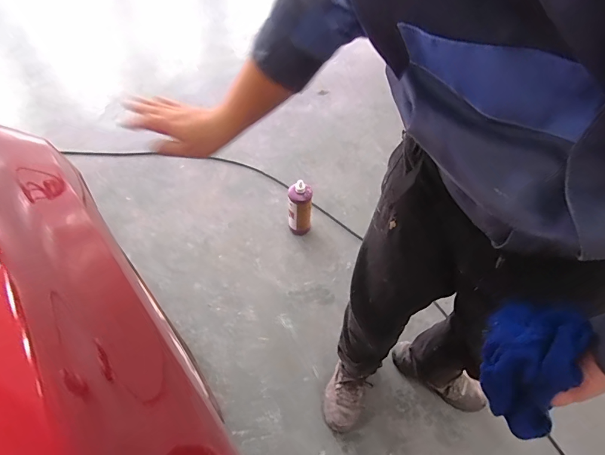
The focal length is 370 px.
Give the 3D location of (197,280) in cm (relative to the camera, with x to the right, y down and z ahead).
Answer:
(-35.6, 18.0, 124.9)

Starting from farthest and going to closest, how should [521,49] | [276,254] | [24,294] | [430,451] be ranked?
1. [276,254]
2. [430,451]
3. [24,294]
4. [521,49]

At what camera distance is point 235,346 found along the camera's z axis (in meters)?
1.130

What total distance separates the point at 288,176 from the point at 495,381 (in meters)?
1.272

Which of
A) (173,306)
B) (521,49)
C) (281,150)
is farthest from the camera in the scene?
(281,150)

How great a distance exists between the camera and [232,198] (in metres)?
1.468

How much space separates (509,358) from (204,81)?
191.1 cm

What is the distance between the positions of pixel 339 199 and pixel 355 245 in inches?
9.29

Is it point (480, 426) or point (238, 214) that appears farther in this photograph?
point (238, 214)

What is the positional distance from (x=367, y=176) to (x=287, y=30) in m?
1.155

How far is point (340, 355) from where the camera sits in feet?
3.168

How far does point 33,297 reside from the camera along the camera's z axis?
0.911m

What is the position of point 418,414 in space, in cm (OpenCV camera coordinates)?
(32.5, 52.4, 103.2)

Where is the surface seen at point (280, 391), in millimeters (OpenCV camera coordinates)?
(-65, 471, 1060)

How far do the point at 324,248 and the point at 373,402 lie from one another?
0.524m

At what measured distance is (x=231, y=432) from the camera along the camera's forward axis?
98.8 cm

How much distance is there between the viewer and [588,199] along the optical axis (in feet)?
0.797

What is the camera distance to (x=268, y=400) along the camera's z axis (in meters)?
1.043

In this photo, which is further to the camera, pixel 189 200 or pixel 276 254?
pixel 189 200

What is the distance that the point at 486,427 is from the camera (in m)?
1.009

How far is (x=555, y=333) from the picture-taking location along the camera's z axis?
42.1cm

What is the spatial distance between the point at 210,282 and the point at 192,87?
45.06 inches
